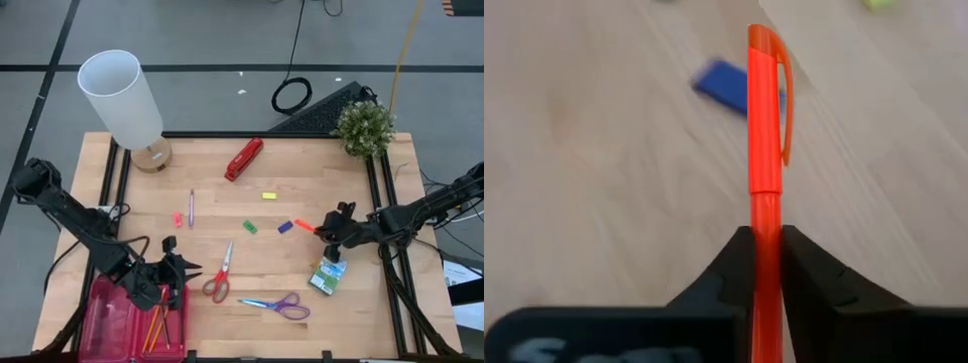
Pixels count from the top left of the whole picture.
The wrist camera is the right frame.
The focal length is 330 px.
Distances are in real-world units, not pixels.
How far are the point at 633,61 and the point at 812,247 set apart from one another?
0.158 m

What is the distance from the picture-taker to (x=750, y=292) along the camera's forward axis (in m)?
0.065

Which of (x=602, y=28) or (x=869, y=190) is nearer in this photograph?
(x=869, y=190)

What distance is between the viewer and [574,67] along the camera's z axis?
0.639ft

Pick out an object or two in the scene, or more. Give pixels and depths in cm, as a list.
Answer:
- blue eraser (726, 83): 17.3 cm
- orange pen (766, 152): 10.5 cm

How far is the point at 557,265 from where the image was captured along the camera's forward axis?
145mm

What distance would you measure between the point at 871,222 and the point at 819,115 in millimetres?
60

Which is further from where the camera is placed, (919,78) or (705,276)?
(919,78)

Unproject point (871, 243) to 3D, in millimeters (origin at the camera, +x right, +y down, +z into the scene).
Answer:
(62, 26, 137)

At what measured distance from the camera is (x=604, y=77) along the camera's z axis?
190 mm

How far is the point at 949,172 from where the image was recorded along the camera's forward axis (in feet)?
0.483

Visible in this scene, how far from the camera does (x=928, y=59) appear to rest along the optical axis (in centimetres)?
17.6

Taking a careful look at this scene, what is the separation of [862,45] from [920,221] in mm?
104

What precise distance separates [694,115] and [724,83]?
0.91 inches

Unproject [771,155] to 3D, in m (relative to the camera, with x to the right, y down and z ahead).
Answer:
(0.015, -0.008, 0.105)

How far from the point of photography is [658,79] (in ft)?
0.607

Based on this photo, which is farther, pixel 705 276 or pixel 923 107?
pixel 923 107

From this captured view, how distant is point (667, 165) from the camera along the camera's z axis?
0.530 ft
